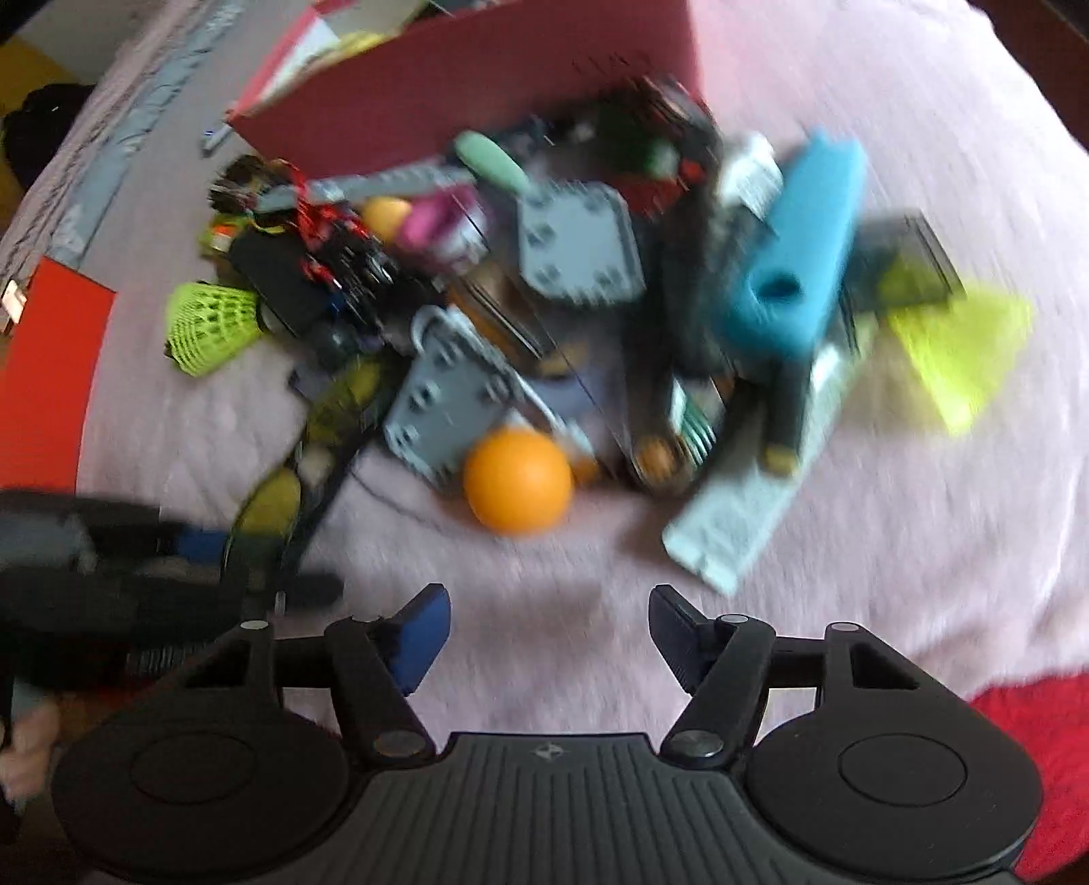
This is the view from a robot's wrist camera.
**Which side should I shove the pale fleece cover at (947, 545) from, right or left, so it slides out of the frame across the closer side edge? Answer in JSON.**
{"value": "left"}

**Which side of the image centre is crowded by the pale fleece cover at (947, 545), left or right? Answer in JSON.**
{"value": "right"}

